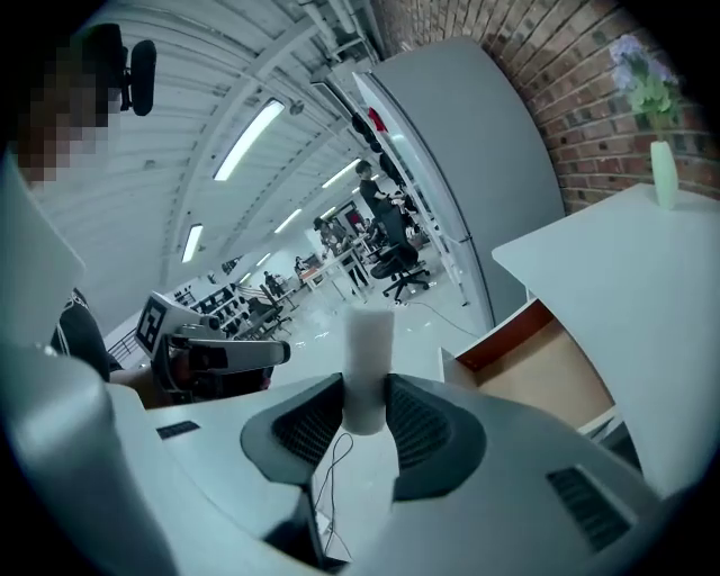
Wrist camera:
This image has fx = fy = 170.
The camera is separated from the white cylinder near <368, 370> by 10 cm.
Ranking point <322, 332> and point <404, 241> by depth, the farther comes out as point <322, 332>.
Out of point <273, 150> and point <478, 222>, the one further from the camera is point <273, 150>.
